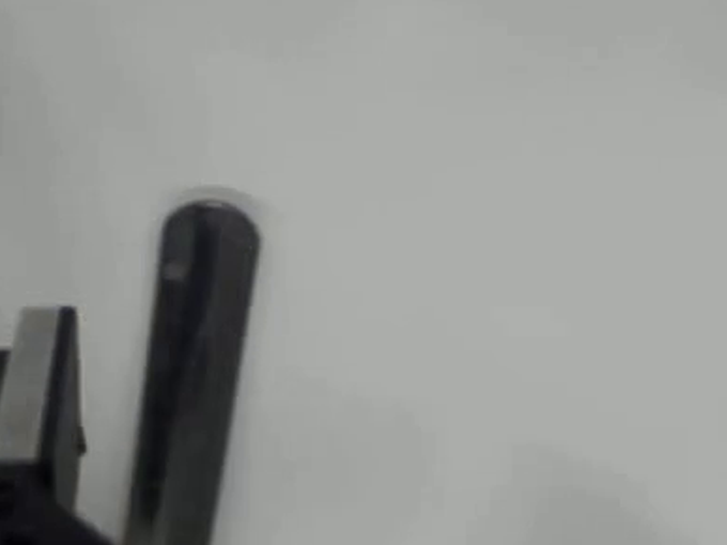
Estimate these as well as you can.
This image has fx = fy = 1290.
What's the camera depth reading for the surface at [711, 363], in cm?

21.3 cm.

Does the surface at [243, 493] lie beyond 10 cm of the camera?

Yes.

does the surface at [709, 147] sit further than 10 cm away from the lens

Yes.

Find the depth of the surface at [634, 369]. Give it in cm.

21.3 cm.

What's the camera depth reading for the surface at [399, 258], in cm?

20.8 cm.

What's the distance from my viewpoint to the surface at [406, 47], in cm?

20.3 cm.

